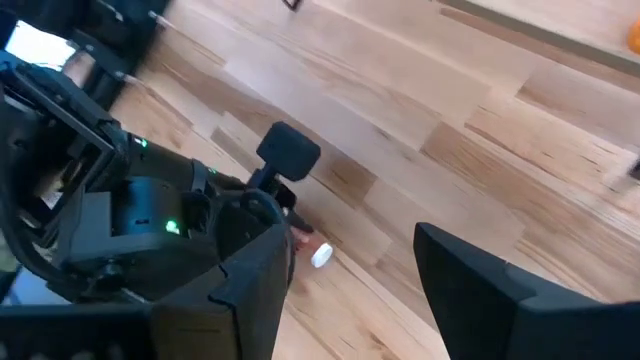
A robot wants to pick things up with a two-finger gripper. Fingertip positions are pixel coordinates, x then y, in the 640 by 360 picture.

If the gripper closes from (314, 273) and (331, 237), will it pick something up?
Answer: Yes

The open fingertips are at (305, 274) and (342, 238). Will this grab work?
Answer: Yes

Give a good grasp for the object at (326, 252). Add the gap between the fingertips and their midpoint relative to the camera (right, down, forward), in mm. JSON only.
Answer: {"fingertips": [[306, 277], [337, 232]], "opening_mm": 62, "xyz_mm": [-5, 82, 356]}

